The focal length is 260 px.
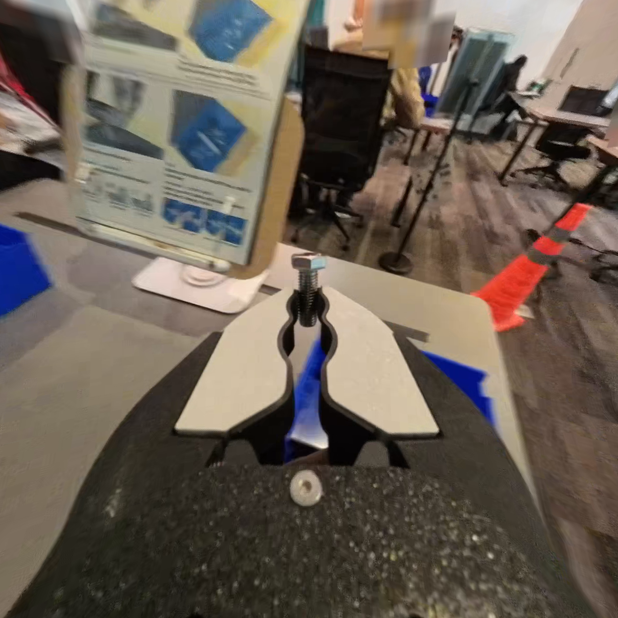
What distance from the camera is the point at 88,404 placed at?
1.112ft

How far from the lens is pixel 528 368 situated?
137.7 centimetres

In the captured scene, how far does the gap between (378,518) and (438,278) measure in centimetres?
201.4

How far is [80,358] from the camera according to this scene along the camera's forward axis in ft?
1.250

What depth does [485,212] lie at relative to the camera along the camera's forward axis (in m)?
2.710

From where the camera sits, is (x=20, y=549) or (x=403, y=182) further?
(x=403, y=182)

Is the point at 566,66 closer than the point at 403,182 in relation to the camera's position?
No

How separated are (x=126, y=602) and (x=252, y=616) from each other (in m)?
0.018

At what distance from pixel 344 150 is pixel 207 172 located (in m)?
1.521

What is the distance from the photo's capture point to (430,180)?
4.845 ft

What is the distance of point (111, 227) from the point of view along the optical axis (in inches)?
15.37

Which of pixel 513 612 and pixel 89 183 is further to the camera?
pixel 89 183

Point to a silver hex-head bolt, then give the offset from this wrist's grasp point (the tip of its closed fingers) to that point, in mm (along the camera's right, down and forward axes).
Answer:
(308,277), offset (0, -5, -21)

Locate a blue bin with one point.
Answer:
(461, 384)

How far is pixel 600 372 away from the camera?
55.38 inches

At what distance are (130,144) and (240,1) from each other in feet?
0.719

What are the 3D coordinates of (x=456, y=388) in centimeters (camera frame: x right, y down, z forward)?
(4.2, 2.3, 7.4)

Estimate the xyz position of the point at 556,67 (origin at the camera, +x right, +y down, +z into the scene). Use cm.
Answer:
(408.0, -397.9, 427.1)

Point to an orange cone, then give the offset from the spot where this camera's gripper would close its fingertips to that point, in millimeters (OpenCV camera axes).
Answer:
(521, 277), offset (1129, -157, 1231)

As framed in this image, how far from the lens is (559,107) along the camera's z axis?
325.0 cm
